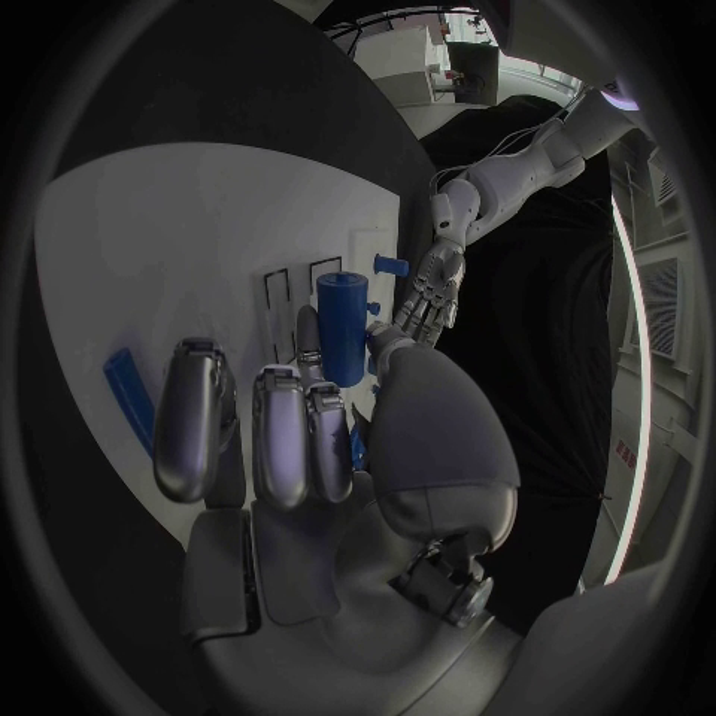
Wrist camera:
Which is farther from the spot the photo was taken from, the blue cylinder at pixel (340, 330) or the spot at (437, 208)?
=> The spot at (437, 208)
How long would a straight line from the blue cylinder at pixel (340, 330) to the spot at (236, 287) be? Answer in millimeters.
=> 69 mm
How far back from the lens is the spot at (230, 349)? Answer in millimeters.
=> 114 mm
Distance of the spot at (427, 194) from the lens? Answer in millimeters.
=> 448 mm
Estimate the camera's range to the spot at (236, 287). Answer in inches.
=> 4.3 in
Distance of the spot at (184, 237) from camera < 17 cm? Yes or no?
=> Yes
